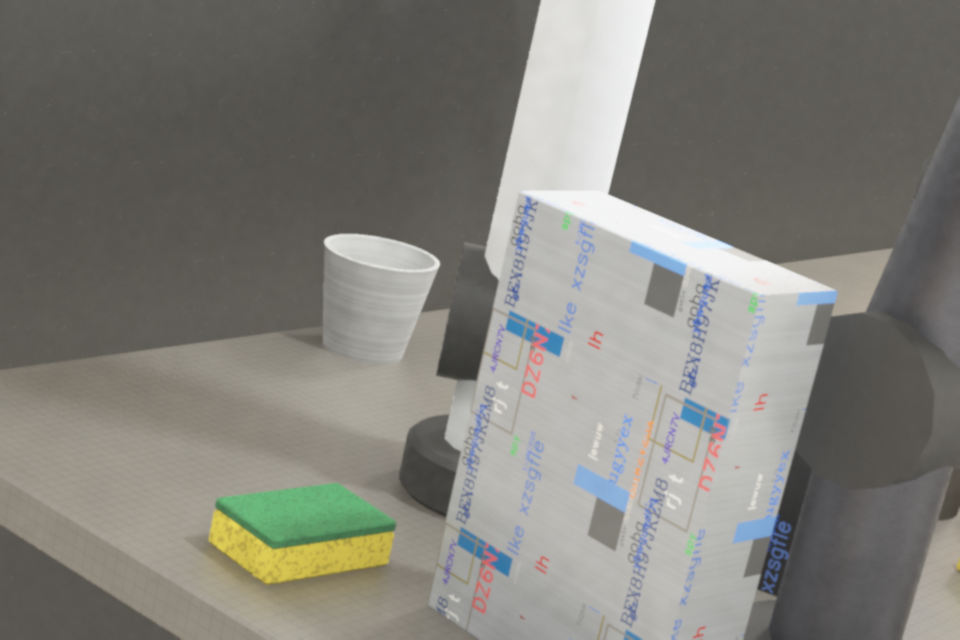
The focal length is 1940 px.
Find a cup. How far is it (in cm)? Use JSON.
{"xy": [373, 296], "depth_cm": 137.9}
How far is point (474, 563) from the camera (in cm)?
100.1
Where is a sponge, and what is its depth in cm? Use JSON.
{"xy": [301, 532], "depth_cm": 101.8}
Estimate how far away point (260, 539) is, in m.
1.010
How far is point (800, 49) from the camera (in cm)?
214.4
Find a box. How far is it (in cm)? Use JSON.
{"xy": [626, 429], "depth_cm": 92.2}
